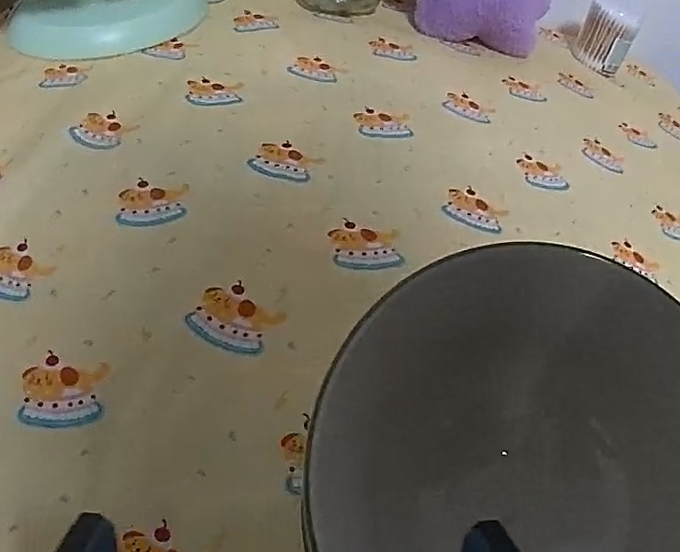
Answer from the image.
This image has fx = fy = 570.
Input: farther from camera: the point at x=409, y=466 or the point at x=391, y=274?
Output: point at x=391, y=274
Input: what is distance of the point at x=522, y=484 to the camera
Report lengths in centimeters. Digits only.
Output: 15.2
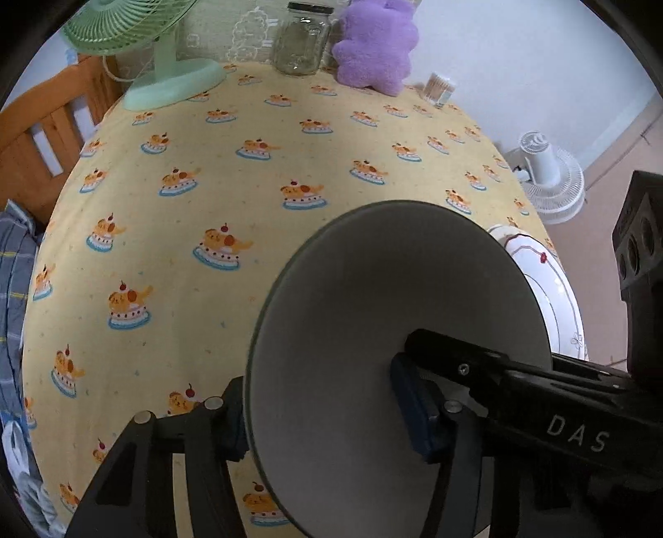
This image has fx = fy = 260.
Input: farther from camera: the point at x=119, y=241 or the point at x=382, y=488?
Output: point at x=119, y=241
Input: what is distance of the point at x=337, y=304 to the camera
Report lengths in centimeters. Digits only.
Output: 9.7
